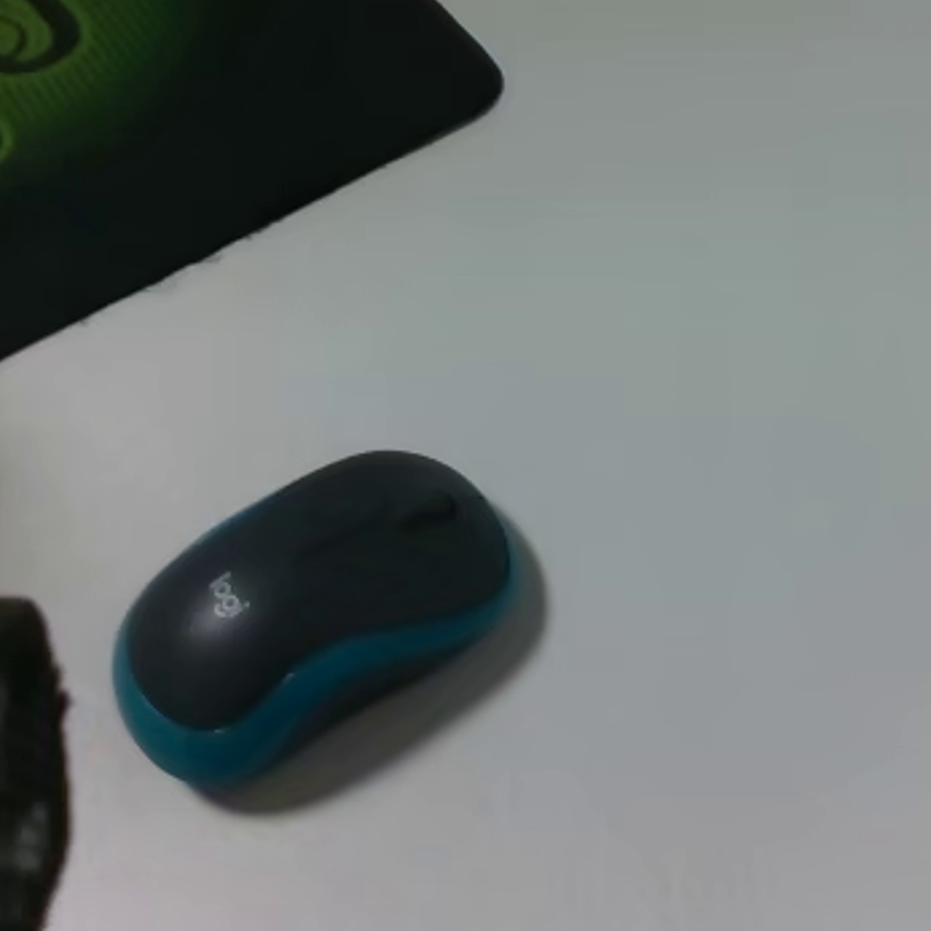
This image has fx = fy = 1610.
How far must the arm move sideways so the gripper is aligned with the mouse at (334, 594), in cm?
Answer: left by 6.9 centimeters
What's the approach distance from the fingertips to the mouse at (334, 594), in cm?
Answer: about 22.0 centimeters
